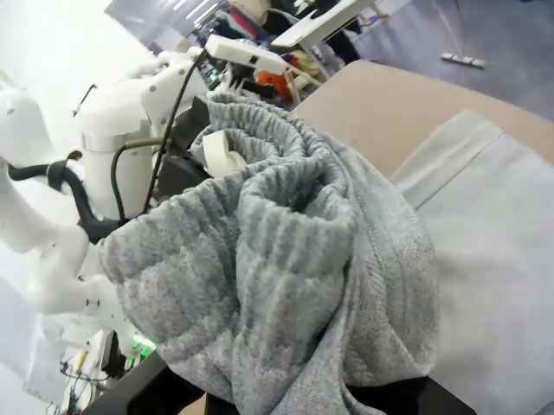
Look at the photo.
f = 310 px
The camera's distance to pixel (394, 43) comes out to 273 centimetres.
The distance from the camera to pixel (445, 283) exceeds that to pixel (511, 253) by 3 centimetres.
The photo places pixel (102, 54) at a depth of 299 centimetres.
